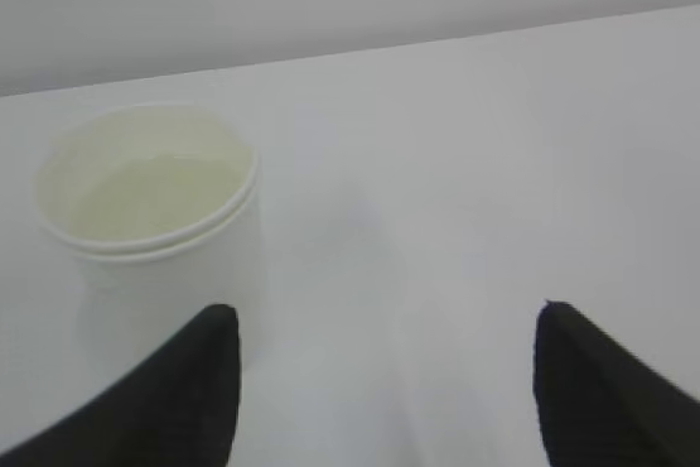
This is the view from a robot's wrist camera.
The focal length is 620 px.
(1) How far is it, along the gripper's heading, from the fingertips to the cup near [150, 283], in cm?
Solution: 5.6
